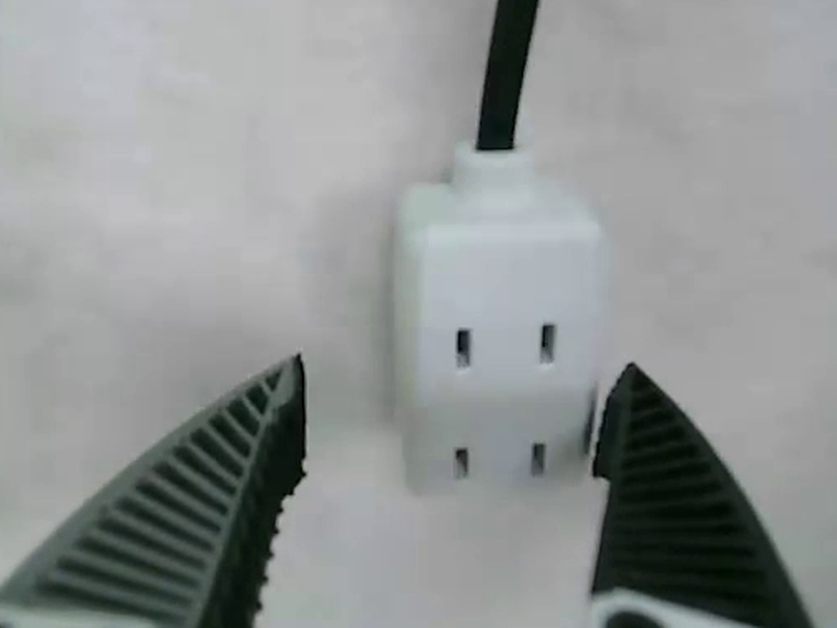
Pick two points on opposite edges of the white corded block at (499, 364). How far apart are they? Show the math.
True size: about 5.2 cm
Opposite edges: (499, 152), (499, 485)
Apparent size = 485 - 152 = 333 px
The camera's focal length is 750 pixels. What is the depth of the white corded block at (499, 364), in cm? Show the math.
Distance from the camera = focal length * true size / apparent size = 750 * 5.2 / 333 = 11.7 cm
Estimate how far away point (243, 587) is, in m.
0.090
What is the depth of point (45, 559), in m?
0.085
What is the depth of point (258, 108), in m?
0.115
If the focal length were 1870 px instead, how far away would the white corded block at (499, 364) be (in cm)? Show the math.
Distance from the camera = focal length * true size / apparent size = 1870 * 5.2 / 333 = 29.2 cm
